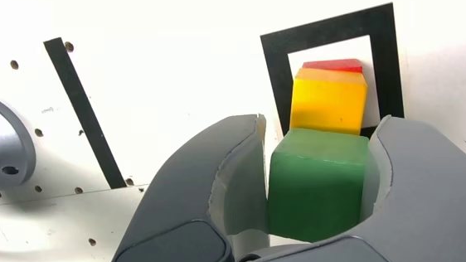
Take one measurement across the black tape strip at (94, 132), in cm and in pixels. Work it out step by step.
Real span ~ 14.7 cm
Opposite edges: (52, 40), (119, 186)
Span in pixels = sqrt((119 - 52)**2 + (186 - 40)**2) = 161 px
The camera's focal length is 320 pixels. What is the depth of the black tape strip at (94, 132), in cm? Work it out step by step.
Distance from the camera = focal length * real span / span in pixels = 320 * 14.7 / 161 = 29.2 cm
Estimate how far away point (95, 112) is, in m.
0.302
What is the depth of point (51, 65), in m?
0.291
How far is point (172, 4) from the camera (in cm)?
25.3
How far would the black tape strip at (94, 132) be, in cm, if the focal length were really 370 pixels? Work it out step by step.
Distance from the camera = focal length * real span / span in pixels = 370 * 14.7 / 161 = 33.8 cm
